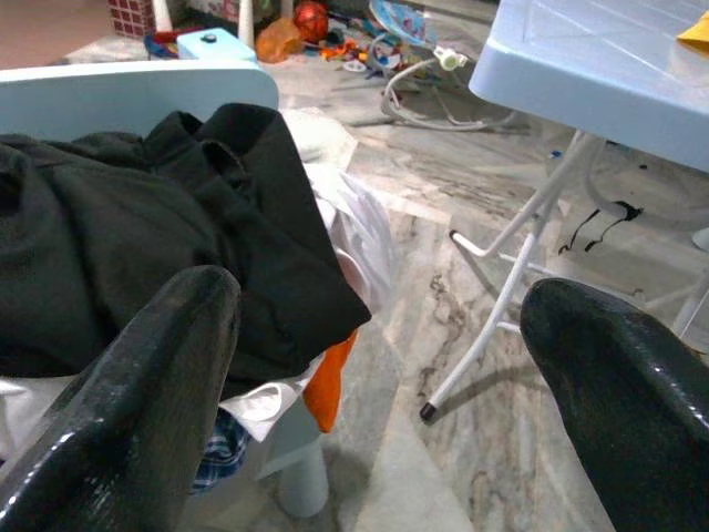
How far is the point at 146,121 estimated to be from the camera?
49.7cm

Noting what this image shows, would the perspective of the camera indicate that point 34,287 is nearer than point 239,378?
Yes

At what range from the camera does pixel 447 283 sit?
127.0cm

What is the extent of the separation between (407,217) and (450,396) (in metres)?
0.613

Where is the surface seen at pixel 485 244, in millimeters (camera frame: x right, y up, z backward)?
(390, 72, -1415)

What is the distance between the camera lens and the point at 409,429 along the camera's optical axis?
0.959m

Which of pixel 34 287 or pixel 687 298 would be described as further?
pixel 687 298

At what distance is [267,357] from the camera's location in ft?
0.918

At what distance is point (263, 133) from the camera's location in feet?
1.368

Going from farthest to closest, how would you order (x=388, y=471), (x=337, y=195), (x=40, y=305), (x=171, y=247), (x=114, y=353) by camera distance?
(x=388, y=471) → (x=337, y=195) → (x=171, y=247) → (x=40, y=305) → (x=114, y=353)

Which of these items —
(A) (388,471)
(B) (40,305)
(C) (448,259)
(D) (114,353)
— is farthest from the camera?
(C) (448,259)

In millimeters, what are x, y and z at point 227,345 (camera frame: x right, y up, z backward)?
(-28, -17, -97)

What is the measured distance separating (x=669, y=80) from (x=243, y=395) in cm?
42.7

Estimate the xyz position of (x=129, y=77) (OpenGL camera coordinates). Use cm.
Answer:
(-24.0, 19.8, -46.6)

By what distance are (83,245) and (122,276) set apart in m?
0.030

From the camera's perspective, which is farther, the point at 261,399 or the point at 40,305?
the point at 261,399

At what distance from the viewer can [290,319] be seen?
0.937 ft

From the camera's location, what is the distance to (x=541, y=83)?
37.5 centimetres

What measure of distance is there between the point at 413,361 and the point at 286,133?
77.6 cm

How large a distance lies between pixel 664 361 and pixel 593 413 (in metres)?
0.016

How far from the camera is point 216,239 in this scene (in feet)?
0.980

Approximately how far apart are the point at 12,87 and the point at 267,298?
1.174ft

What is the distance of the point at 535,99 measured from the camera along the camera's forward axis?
0.383 meters
